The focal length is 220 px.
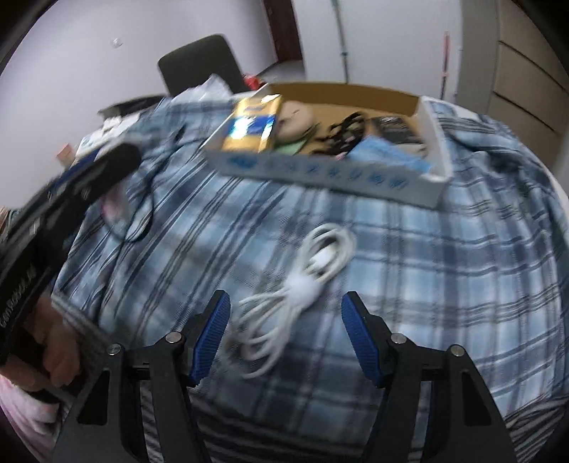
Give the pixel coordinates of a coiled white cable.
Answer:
(302, 281)

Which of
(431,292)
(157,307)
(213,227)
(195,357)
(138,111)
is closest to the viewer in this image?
(195,357)

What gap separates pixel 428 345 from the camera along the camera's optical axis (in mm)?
112

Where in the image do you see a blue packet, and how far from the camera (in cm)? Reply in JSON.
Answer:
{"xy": [388, 157], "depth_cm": 17.1}

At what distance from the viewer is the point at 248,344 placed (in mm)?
137

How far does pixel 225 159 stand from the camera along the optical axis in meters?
0.21

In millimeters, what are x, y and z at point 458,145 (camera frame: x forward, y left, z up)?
(211, -245, 129)

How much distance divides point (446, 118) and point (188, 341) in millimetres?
370

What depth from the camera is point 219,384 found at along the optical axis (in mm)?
123

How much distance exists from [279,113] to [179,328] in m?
0.23

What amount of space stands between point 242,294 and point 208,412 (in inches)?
3.78

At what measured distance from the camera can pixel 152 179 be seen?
264 mm

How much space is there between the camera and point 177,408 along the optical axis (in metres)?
0.04

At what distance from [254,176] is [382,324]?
18.8 centimetres

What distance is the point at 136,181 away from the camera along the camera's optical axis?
256 mm

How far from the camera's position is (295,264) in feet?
0.53

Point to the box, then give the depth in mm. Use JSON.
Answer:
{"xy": [320, 171], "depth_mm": 183}

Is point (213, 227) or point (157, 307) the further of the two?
point (213, 227)

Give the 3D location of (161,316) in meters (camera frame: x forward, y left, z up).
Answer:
(0.158, 0.105, -0.068)

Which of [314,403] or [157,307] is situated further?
[157,307]
